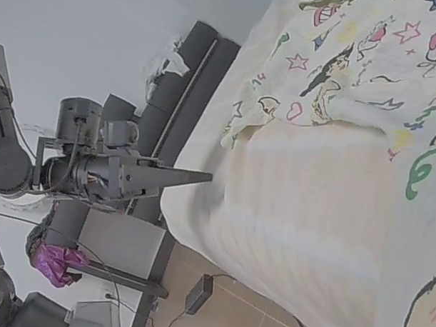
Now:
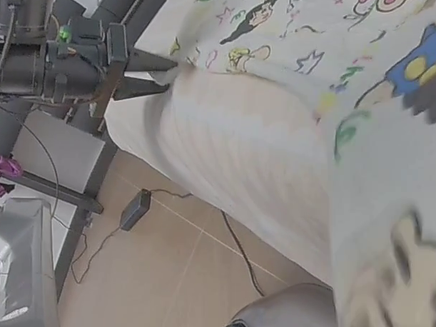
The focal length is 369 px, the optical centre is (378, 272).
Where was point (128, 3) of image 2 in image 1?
[175, 101]
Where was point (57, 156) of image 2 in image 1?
[120, 246]
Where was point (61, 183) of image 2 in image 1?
[126, 270]
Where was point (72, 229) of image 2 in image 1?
[139, 313]
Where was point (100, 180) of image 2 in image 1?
[163, 266]
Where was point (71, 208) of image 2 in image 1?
[136, 294]
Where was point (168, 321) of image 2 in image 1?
out of view
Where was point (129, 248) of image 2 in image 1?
out of view
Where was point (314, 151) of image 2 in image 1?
[374, 271]
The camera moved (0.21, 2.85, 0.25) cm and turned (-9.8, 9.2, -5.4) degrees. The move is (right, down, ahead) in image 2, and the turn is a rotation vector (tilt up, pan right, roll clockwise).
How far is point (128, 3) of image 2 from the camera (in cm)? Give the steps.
Match in image 1: (175, 101)
Lens distortion: too large to triangulate
Estimated depth ≈ 141.6 cm
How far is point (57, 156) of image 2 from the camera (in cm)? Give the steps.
Match in image 1: (120, 246)
Lens distortion: too large to triangulate
Estimated depth ≈ 160.9 cm
